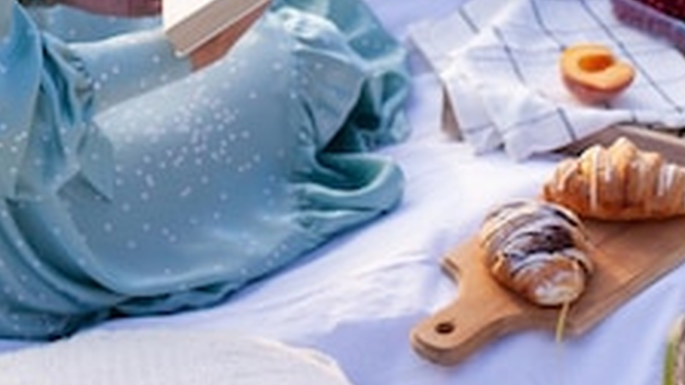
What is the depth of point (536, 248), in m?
2.801
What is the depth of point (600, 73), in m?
3.235
